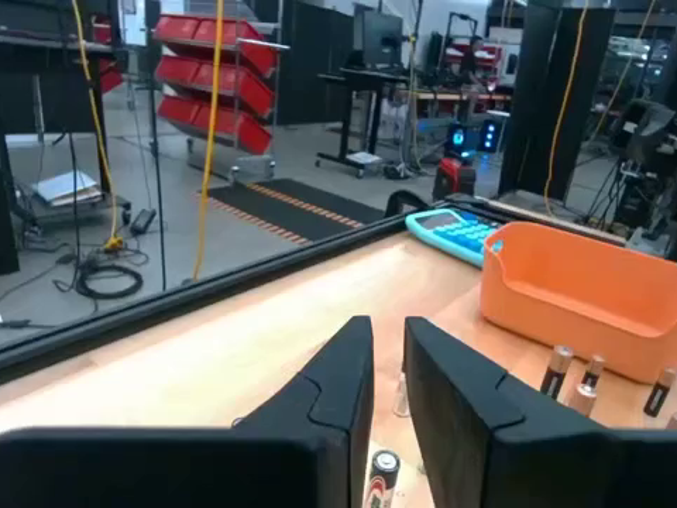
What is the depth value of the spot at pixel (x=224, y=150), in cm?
397.2

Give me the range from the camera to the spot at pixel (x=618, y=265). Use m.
0.485

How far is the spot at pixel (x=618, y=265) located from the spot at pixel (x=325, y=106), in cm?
527.5

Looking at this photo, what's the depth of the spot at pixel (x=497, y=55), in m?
4.815

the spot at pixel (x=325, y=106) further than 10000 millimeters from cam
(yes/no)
No

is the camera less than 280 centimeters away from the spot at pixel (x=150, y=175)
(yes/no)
No

